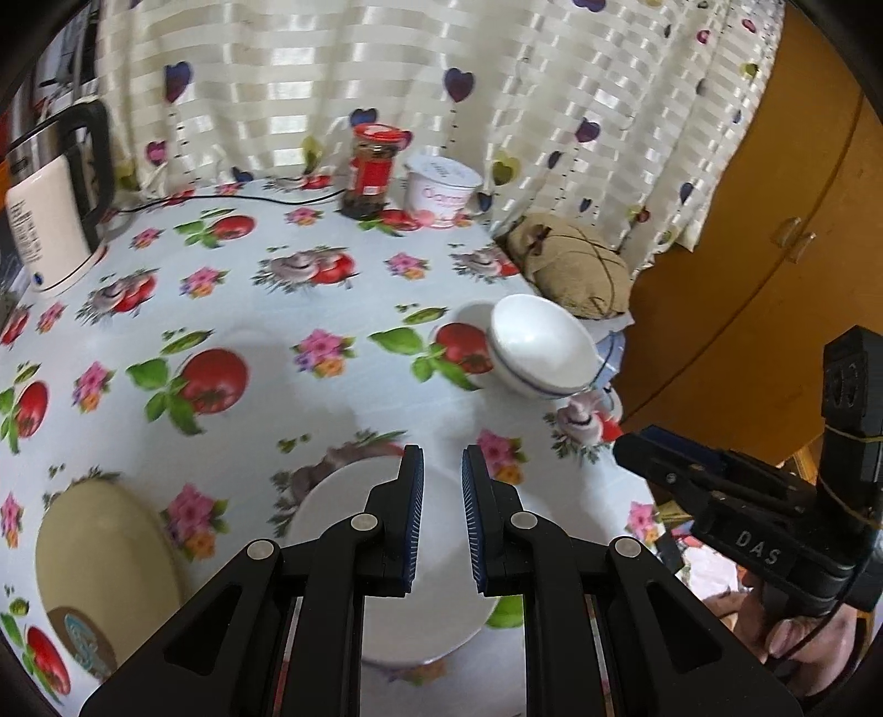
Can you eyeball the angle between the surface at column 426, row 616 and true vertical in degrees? 81
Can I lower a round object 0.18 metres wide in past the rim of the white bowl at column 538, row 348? No
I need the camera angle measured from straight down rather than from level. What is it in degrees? 42
